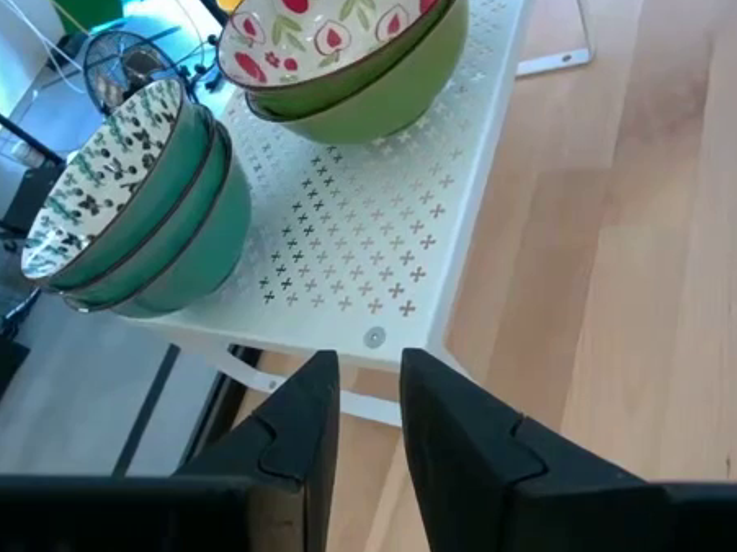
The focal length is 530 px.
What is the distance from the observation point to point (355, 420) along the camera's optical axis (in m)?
0.374

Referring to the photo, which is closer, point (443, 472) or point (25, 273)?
point (443, 472)

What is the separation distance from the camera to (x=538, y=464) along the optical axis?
0.063m

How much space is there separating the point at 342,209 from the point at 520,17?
0.140 metres

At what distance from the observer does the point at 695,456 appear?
270mm

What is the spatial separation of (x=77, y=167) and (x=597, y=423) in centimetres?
32.2

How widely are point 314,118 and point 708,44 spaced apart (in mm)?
326

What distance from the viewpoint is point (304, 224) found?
0.929 ft

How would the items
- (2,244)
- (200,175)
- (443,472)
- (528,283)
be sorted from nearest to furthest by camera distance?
1. (443,472)
2. (200,175)
3. (528,283)
4. (2,244)

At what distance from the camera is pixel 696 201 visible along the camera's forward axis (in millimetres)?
341

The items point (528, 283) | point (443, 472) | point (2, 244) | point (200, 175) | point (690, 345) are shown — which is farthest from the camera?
point (2, 244)

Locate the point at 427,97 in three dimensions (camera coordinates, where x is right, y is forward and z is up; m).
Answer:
(0.026, 0.248, 0.082)

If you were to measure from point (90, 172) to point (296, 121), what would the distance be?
13.5 cm

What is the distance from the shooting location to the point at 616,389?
30.3 cm

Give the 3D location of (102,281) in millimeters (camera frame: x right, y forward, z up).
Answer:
(-115, 217, -2)

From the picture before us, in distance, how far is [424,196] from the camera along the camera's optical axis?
0.252m

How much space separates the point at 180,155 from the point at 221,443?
0.590 ft

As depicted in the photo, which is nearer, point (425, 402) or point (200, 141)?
point (425, 402)

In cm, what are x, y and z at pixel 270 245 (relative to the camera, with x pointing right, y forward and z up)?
(-5.4, 28.8, 1.7)

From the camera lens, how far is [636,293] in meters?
0.328

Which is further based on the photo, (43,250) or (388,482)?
(388,482)

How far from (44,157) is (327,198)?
12.430 feet

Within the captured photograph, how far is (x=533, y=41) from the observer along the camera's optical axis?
498 mm
